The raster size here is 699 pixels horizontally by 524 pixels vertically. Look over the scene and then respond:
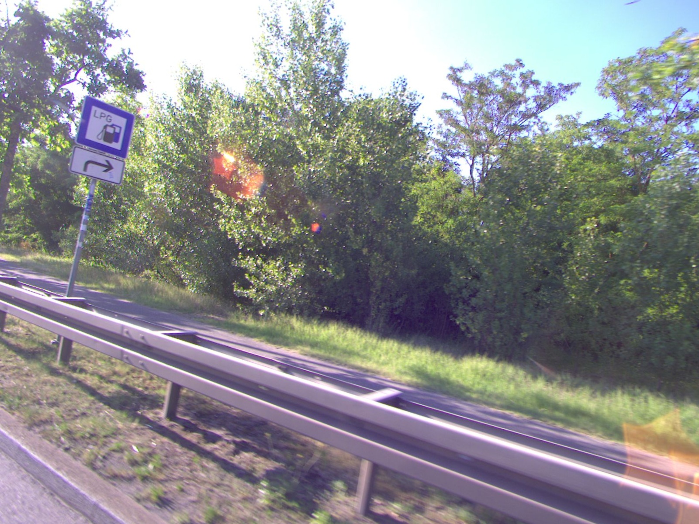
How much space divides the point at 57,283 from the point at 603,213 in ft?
65.1

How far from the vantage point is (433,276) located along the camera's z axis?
13.9 meters

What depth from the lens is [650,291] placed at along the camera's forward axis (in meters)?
7.36

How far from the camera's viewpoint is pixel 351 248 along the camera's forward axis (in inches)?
436

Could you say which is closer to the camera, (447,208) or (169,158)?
(169,158)

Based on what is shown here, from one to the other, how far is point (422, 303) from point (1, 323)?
927 cm

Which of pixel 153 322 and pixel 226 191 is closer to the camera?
pixel 153 322

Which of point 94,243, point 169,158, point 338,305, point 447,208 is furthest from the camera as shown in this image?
point 94,243

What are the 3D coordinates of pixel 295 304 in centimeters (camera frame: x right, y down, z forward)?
(-126, 98, 1026)

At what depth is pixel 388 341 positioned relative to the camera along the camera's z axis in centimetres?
961

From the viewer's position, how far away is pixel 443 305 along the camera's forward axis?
13.5 meters

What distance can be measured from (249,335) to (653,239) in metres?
7.69

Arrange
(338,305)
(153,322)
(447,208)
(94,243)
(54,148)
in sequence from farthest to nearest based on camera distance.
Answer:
(94,243) > (447,208) > (338,305) > (54,148) > (153,322)

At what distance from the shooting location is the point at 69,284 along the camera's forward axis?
13.8 metres

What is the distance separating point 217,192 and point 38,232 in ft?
104

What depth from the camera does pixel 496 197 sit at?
331 inches

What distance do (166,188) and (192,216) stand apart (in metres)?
1.19

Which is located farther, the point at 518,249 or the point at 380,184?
the point at 380,184

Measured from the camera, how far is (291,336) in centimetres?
847

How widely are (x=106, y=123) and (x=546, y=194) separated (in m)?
8.42

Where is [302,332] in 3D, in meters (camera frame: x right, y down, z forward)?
(-0.94, 1.40, 8.89)

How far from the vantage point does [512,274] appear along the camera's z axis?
362 inches

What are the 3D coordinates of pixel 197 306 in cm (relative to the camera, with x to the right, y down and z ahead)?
(-397, 114, 1162)
